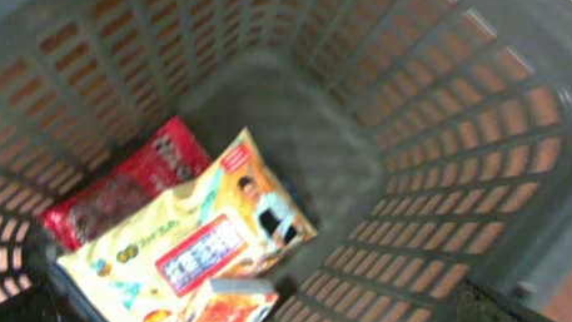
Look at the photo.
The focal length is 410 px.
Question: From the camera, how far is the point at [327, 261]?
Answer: Roughly 16.9 inches.

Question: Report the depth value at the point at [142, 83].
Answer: Roughly 13.6 inches.

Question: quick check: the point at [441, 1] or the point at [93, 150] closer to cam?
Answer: The point at [441, 1].

